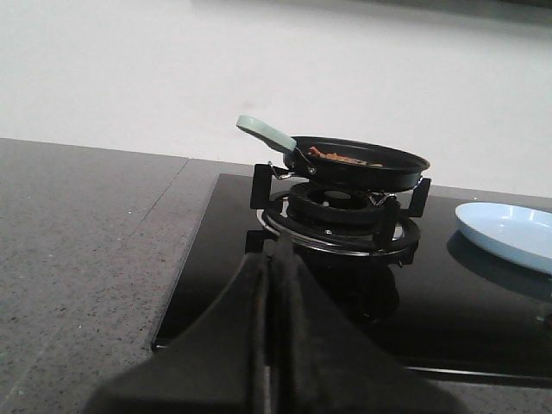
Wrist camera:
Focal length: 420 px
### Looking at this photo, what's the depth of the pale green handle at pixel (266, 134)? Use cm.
about 36.7 centimetres

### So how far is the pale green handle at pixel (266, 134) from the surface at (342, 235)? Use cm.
about 13.2 centimetres

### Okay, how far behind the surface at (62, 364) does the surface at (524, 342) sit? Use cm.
about 6.3 centimetres

